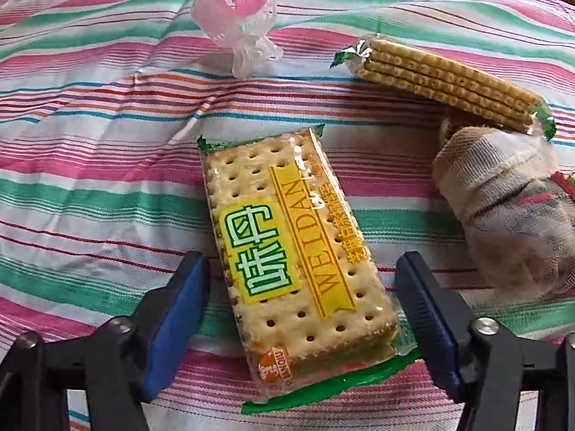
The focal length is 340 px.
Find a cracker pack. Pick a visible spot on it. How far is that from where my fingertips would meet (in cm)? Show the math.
Where the fingertips would meet: at (304, 260), depth ≈ 12.9 cm
Cracker pack: at (298, 264), depth ≈ 10.4 cm
Forward = object depth − fingertip depth = 10.4 − 12.9 = -2.5 cm
Right of the fingertips ≈ -0.2 cm
Down from the fingertips ≈ -0.6 cm
Total distance = √(forward² + right² + down²) = √((-2.5)² + (-0.2)² + (-0.6)²) = 2.6 cm
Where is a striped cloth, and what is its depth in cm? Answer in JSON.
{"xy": [79, 198], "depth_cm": 13.7}
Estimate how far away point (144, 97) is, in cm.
17.2
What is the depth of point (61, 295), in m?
0.110
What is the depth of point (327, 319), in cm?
9.3
